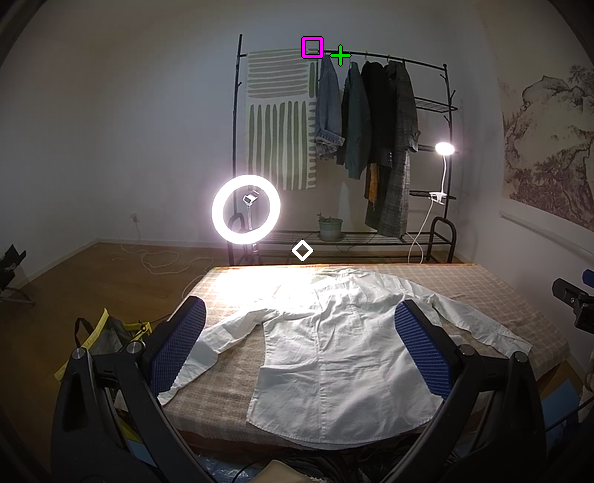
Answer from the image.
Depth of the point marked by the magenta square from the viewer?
about 1169 mm
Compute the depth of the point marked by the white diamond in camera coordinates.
about 1821 mm
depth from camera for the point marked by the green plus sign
about 1092 mm
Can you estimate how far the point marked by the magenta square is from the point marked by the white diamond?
about 1558 mm
